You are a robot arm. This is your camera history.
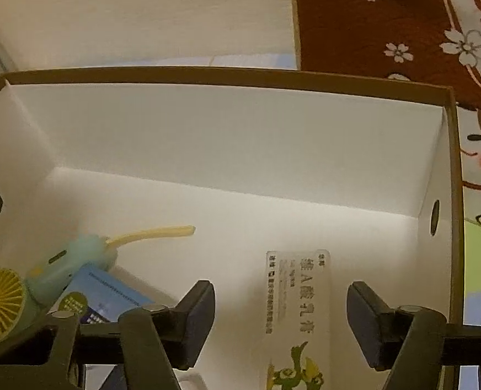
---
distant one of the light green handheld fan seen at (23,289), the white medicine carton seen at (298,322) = The light green handheld fan
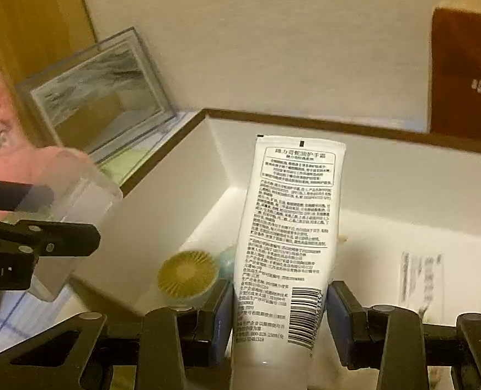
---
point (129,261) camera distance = 0.404 m
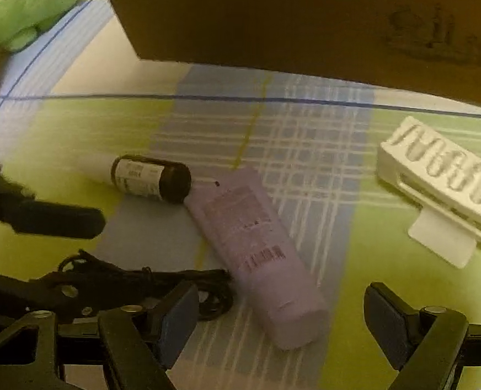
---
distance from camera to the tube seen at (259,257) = 0.185 m
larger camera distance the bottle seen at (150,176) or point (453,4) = The bottle seen at (150,176)
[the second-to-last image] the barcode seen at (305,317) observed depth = 0.137 m
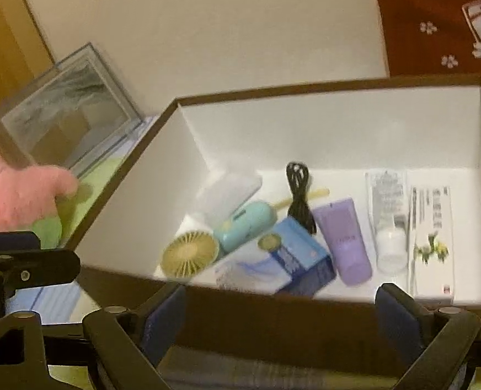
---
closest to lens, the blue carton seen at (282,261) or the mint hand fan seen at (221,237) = The blue carton
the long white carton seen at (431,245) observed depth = 0.322 m
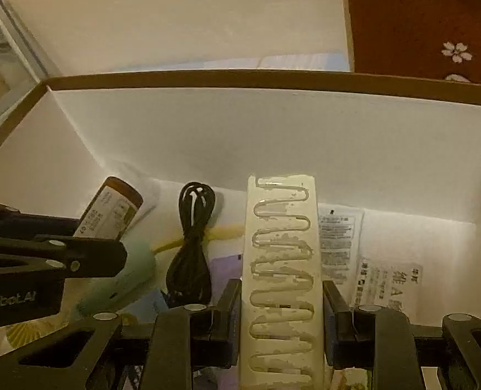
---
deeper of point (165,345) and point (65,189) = Point (65,189)
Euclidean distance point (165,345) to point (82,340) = 0.021 m
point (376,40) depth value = 0.229 m
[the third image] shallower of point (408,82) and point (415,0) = Point (415,0)
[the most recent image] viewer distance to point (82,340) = 0.084 m
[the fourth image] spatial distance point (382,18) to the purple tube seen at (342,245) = 0.232 m
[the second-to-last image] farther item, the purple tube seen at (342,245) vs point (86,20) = Point (86,20)
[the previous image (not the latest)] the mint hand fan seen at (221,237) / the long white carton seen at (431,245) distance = 0.200 m
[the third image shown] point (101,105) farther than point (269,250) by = 0.139 m
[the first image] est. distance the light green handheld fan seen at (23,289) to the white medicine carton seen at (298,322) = 0.193 m
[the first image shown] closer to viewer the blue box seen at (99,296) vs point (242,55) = The blue box seen at (99,296)
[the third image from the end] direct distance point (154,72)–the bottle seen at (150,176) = 0.135 m
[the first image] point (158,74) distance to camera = 0.252 m
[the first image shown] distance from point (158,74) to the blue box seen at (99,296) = 0.143 m
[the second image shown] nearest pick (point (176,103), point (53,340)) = Point (53,340)
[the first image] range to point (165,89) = 0.256 m
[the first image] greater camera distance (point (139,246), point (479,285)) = Point (139,246)
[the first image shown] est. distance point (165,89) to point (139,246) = 0.122 m
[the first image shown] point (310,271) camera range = 0.243 m
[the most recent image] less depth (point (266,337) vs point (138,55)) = Point (266,337)
